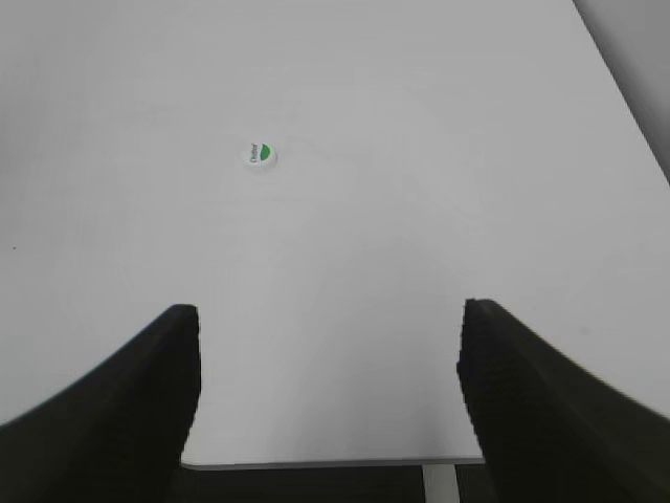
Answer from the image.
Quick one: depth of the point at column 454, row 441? 32.3 cm
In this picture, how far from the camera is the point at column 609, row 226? 42.1 cm
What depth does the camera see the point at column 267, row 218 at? 42.2 cm
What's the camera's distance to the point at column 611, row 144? 47.6 cm
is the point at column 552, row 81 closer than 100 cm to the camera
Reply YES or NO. YES
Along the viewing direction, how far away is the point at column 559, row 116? 49.7 cm
